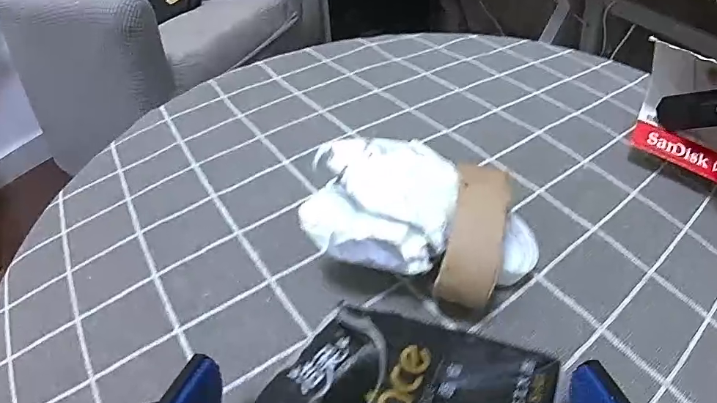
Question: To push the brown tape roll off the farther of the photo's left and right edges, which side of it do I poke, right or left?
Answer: right

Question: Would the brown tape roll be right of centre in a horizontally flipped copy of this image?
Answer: no

